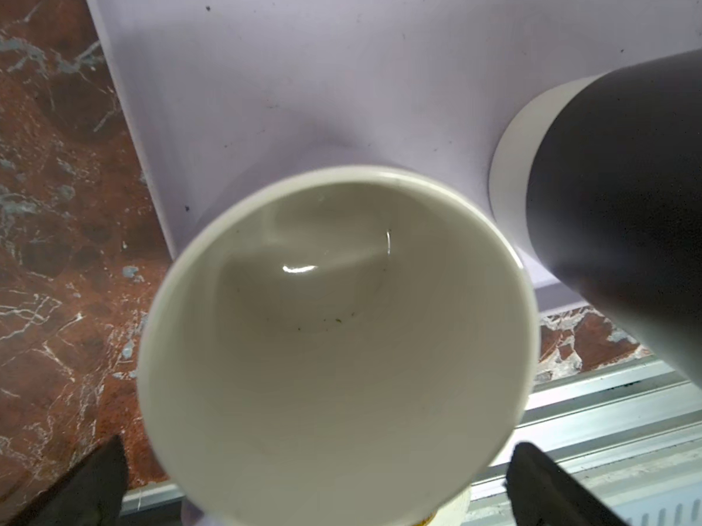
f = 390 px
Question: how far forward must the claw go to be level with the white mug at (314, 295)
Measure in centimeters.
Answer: 7.9 cm

